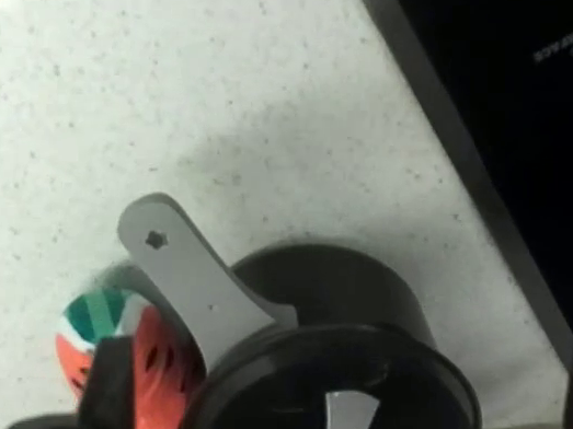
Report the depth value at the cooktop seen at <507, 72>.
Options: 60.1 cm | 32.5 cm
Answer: 32.5 cm
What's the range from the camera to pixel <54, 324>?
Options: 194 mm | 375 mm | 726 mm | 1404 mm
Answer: 375 mm
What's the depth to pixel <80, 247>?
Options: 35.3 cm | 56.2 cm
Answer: 35.3 cm
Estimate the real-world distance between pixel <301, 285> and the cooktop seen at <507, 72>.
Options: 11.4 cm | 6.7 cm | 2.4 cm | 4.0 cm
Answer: 11.4 cm
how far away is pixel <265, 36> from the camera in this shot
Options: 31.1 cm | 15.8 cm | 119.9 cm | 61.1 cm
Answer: 31.1 cm
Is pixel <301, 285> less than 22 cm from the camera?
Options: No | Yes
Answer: No
